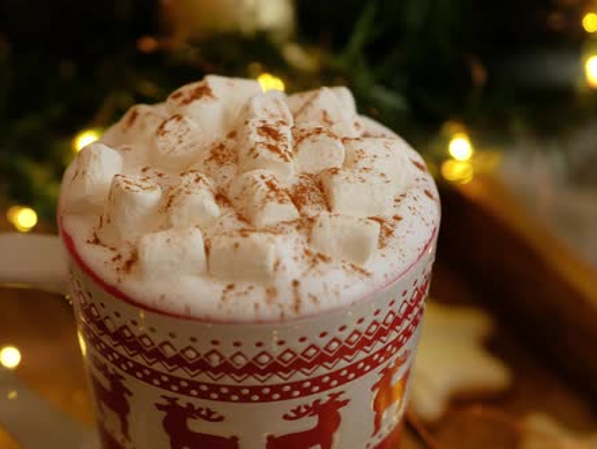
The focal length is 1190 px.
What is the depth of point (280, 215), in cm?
24.8
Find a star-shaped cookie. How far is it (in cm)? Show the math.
Pixel: (453, 360)
Edge pixels: (432, 421), (472, 309)
Span in the image = sqrt((472 - 432)^2 + (421 - 309)^2) = 119 px
Physical span: about 4.2 cm
Distance = focal length * physical span / span in the image = 1190 * 4.2 / 119 = 42.0 cm
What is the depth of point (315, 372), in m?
0.25
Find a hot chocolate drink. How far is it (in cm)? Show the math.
Pixel: (249, 203)
Edge pixels: (60, 203), (438, 203)
Span in the image = 438 - 60 = 378 px
Physical span: about 8.1 cm
Distance = focal length * physical span / span in the image = 1190 * 8.1 / 378 = 25.5 cm
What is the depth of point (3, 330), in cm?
42.5
